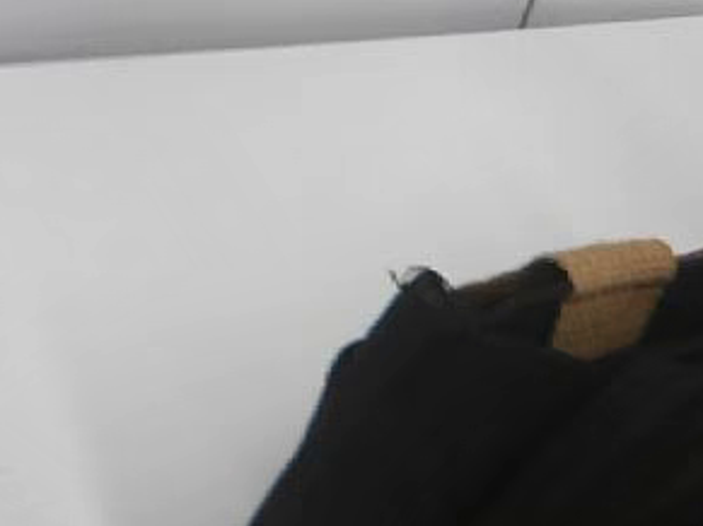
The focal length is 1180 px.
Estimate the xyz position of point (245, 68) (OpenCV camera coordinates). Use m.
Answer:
(-0.046, -0.085, 0.540)

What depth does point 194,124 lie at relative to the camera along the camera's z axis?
50.8 cm

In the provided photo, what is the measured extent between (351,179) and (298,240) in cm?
4.6

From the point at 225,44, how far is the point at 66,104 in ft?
0.328

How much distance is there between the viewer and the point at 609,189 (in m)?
0.541

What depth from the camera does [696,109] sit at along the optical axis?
601 millimetres

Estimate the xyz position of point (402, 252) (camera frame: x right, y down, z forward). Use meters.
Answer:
(0.021, -0.004, 0.484)

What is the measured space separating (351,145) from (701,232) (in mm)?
165

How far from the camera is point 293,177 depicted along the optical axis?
0.500m

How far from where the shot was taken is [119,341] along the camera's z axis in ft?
1.393

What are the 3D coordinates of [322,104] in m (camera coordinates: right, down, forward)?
(-0.012, -0.070, 0.536)

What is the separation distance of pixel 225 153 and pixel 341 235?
2.39 inches

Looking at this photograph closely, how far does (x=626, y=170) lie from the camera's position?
1.818ft

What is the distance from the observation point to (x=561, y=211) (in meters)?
0.523

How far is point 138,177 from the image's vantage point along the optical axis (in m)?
0.480

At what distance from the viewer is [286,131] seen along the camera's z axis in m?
0.518
